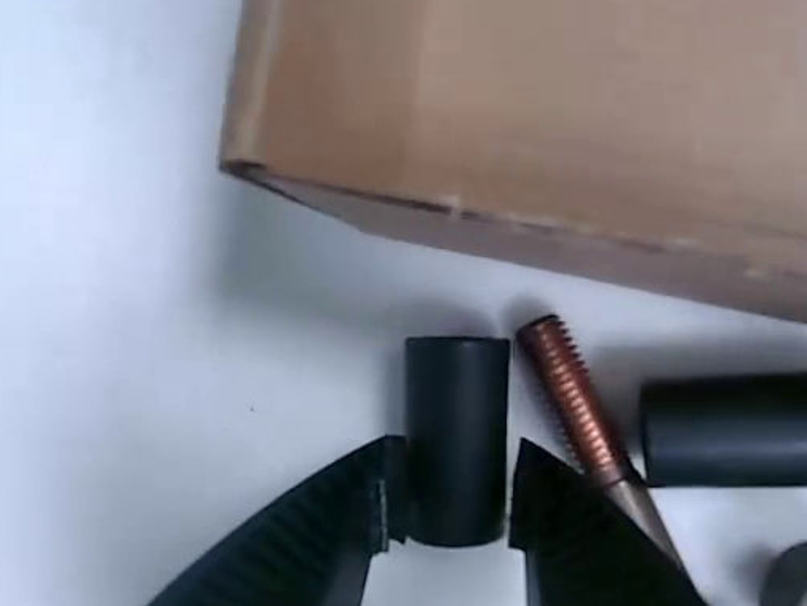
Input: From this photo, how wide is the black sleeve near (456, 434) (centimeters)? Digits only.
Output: 1.9
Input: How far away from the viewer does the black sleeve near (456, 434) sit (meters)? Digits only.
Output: 0.131
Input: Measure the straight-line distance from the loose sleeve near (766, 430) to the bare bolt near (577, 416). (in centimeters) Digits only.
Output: 3.2
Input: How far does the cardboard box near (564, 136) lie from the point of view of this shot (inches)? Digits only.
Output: 5.4
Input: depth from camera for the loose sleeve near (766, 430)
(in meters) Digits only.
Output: 0.118
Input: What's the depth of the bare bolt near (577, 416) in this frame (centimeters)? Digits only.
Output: 13.2
